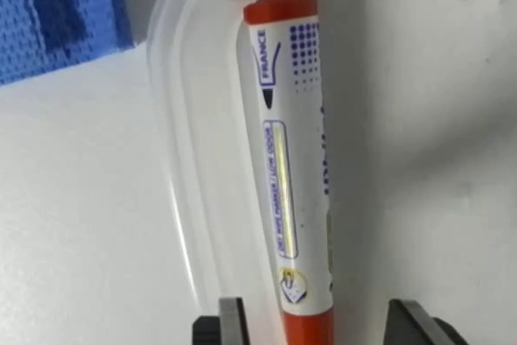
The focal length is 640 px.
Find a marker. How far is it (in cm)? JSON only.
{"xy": [280, 17], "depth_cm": 17.8}
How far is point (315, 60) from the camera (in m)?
0.18
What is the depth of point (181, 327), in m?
0.25
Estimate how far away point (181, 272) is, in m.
0.24
